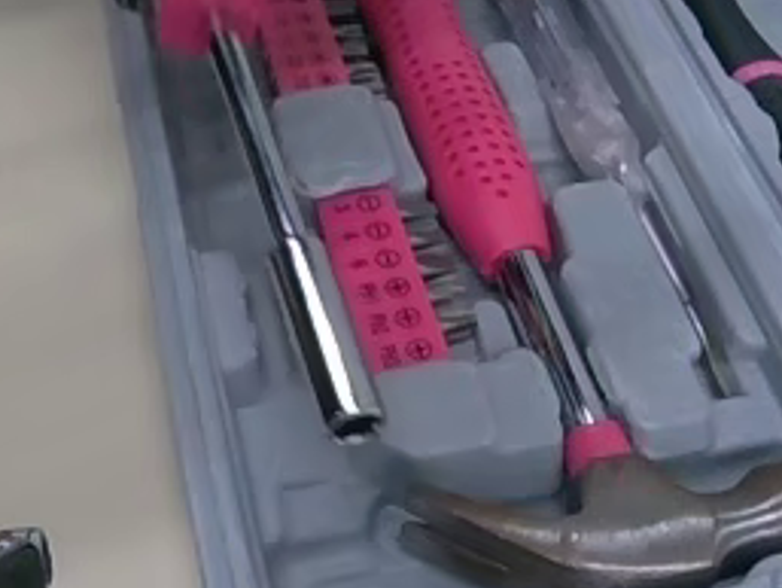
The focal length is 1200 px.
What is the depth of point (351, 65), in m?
0.278
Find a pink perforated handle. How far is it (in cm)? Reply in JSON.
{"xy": [485, 184], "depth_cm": 24.7}
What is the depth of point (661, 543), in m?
0.203
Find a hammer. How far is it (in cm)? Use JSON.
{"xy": [631, 537], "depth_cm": 20.3}
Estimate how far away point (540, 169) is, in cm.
26.2
